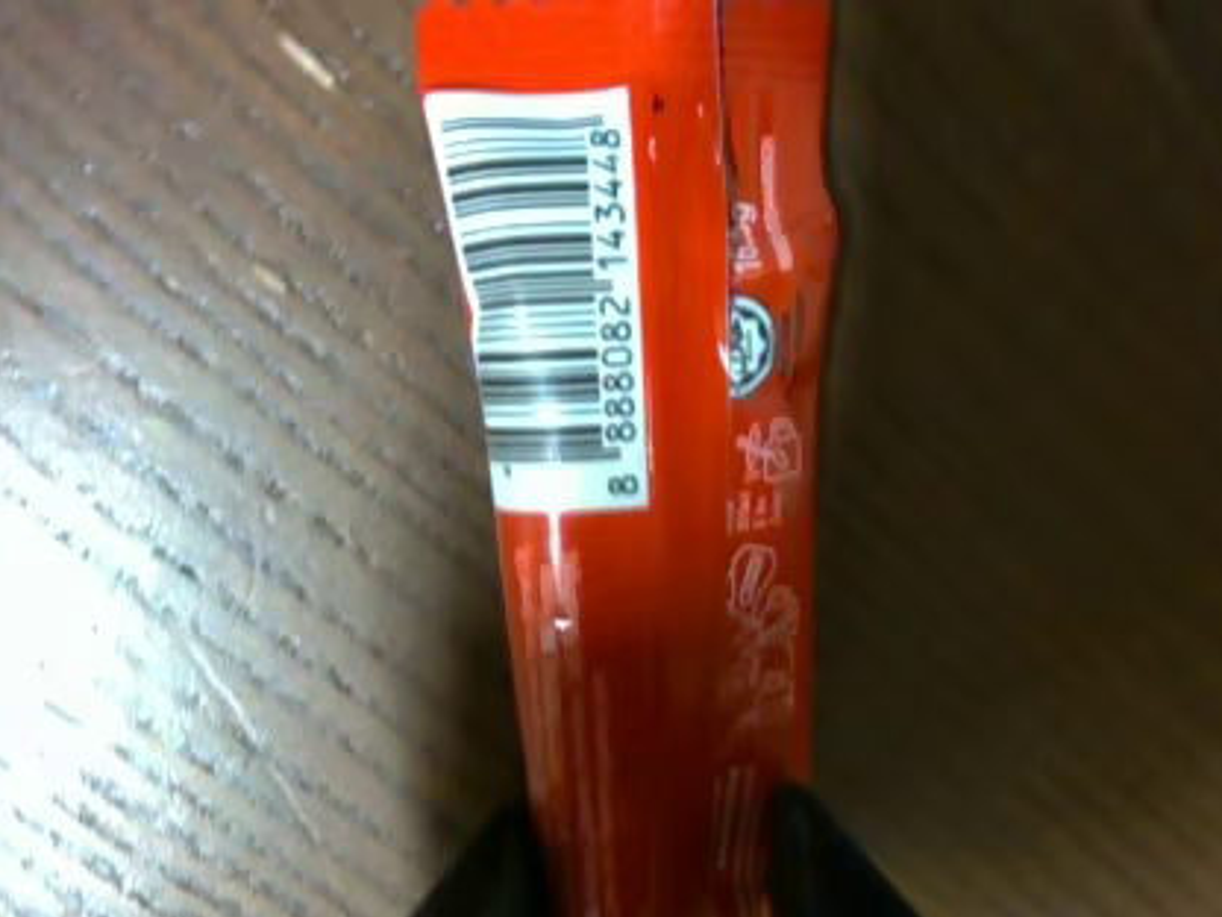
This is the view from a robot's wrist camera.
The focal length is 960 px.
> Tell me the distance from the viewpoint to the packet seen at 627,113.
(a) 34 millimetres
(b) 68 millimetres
b
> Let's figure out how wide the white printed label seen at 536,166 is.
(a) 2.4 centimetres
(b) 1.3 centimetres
b
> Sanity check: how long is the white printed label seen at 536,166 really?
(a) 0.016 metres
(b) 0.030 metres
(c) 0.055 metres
b
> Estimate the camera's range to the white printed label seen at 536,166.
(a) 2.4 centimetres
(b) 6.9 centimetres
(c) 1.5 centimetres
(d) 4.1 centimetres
b
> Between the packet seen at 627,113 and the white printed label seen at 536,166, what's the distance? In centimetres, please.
0.8 centimetres
